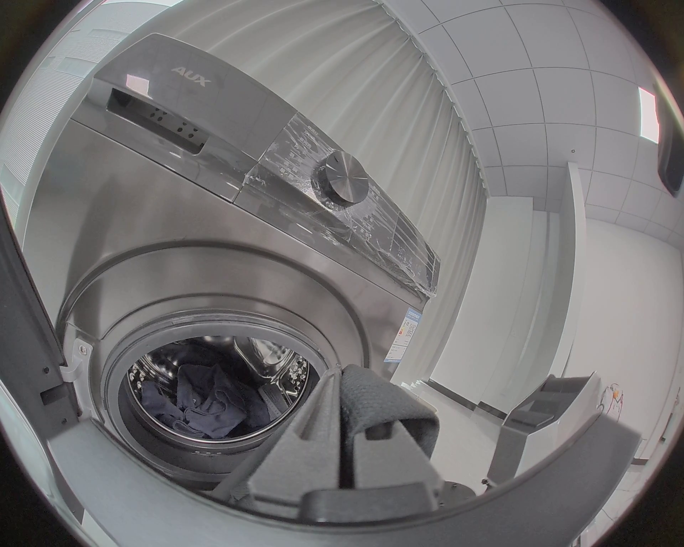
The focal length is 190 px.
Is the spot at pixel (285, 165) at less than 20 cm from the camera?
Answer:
Yes.
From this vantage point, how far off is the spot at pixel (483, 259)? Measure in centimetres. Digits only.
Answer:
205
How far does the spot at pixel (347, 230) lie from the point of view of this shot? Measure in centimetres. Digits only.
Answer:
20
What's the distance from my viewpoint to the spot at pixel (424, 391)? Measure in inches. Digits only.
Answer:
74
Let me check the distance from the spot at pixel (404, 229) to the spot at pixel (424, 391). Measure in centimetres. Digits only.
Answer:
237
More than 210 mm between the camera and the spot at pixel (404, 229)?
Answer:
Yes.
